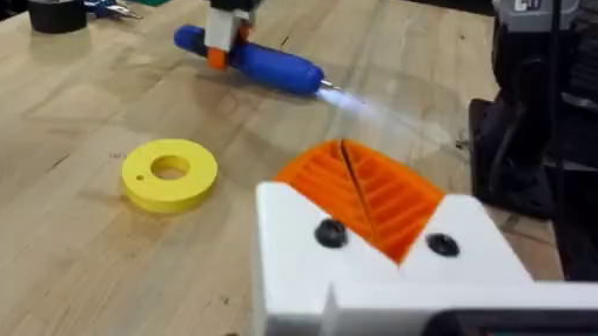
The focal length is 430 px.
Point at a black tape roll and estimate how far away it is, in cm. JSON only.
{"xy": [55, 1], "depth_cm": 64.9}
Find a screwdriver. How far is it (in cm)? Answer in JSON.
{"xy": [277, 69], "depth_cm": 54.8}
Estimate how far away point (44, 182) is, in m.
0.40
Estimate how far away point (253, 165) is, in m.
0.44
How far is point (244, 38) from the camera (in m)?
0.57
